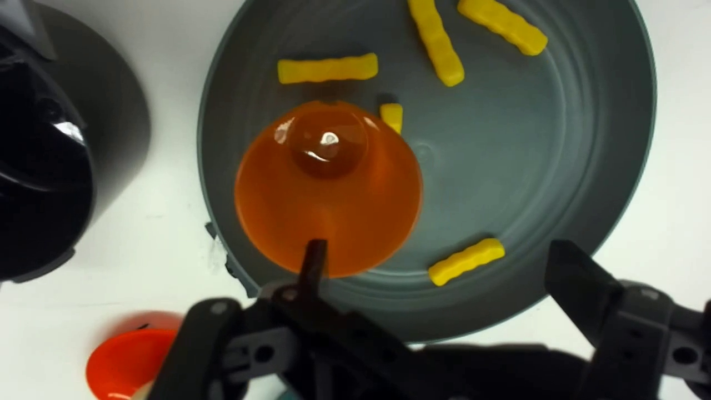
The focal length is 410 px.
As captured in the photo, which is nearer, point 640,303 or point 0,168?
point 640,303

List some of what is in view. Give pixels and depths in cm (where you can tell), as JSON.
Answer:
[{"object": "plate", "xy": [489, 167], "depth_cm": 26.2}, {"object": "orange cup", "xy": [344, 217]}]

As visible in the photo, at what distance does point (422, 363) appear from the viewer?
0.081 metres

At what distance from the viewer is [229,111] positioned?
217 millimetres

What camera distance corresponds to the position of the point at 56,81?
149 millimetres

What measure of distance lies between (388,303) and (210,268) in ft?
0.420

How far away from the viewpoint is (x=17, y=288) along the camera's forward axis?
26.7 centimetres

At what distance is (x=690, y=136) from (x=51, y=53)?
0.355m

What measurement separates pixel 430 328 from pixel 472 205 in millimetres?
93

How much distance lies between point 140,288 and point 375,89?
0.205 metres

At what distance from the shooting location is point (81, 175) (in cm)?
23.7

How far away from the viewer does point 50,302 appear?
0.274m

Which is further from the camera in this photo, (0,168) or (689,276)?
(689,276)

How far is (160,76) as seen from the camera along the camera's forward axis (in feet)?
0.717

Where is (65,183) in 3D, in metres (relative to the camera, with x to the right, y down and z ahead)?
(-0.170, -0.010, 0.238)

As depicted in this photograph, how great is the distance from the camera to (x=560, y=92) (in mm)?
245

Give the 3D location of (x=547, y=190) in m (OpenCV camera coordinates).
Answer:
(0.127, -0.007, 0.271)

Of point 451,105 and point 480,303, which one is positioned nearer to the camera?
point 451,105
